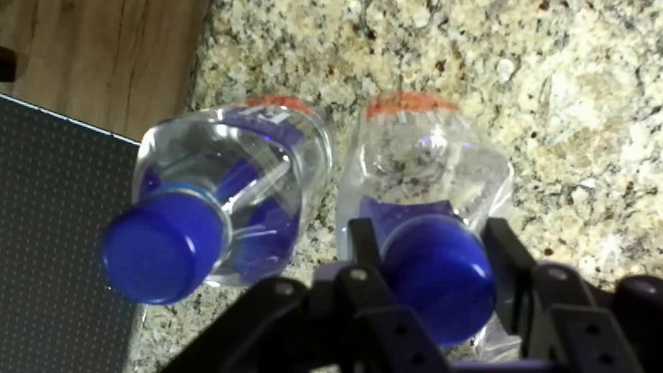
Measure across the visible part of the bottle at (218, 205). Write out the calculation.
Actual size ≈ 6.6 cm
Opposite edges: (197, 112), (237, 285)
Apparent size = √((237 − 197)² + (285 − 112)²) = 178 px
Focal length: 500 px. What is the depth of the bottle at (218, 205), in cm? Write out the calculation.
Depth = focal length × actual size ÷ apparent size = 500 × 6.6 ÷ 178 = 18.5 cm
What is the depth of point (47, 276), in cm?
138.0
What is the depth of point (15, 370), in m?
1.48
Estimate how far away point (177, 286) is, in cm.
14.3
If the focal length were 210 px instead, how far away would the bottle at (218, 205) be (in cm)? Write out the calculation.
Depth = focal length × actual size ÷ apparent size = 210 × 6.6 ÷ 178 = 7.8 cm
